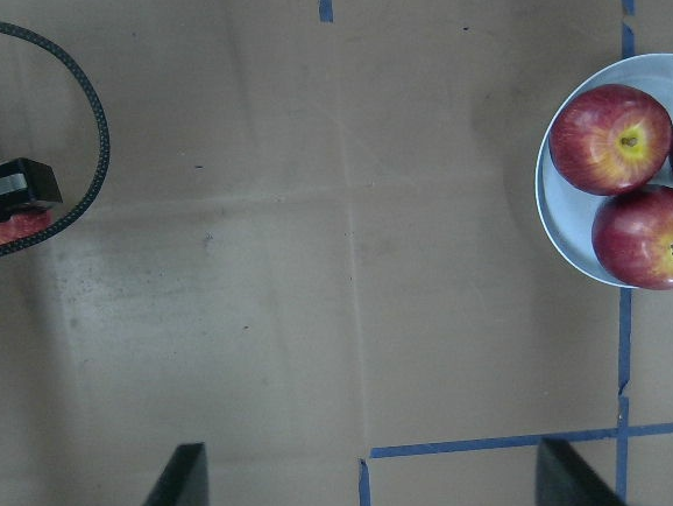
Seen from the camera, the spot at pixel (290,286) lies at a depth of 18.2 in.
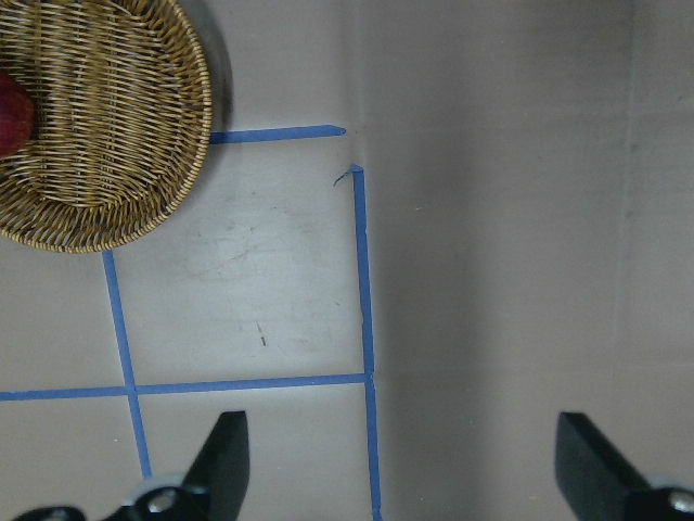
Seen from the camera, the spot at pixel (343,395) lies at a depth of 19.6 in.
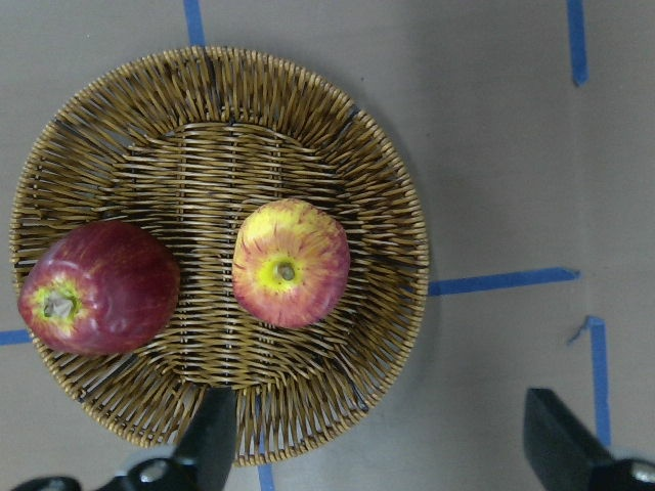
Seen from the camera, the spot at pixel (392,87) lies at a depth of 12.0 in.
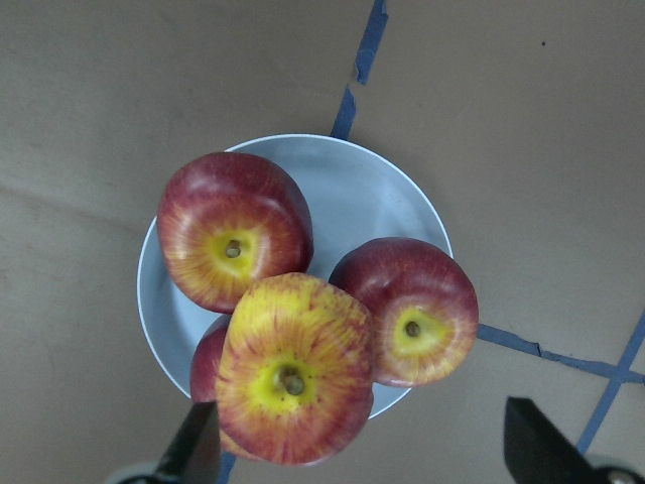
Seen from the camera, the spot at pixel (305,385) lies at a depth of 6.6 in.
